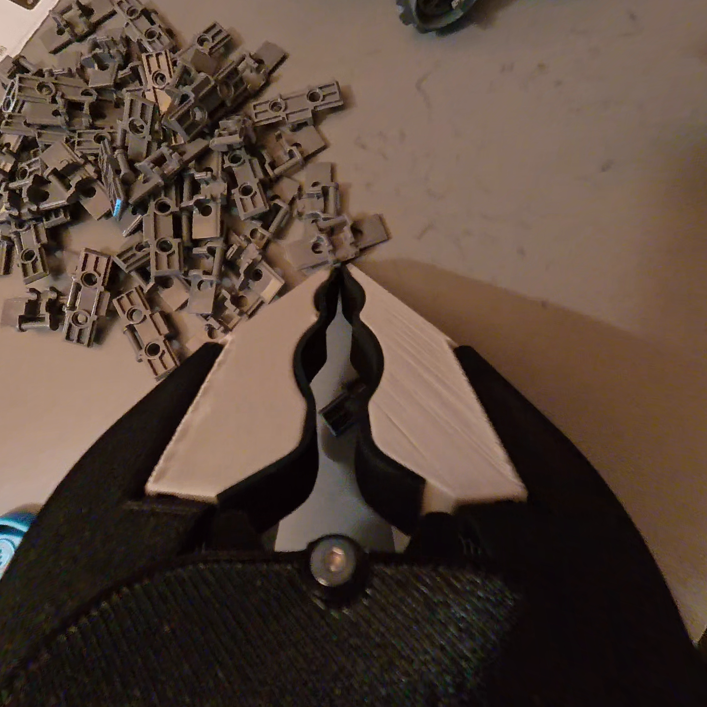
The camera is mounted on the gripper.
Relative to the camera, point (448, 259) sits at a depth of 150 millimetres.
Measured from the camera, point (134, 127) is 145 millimetres away.
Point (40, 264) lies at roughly 151 millimetres from the camera.
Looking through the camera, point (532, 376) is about 146 millimetres away.
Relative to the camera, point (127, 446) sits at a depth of 72 millimetres.
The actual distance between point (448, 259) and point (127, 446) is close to 122 millimetres.
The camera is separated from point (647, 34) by 150 millimetres.
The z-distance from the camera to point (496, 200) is 150 millimetres.
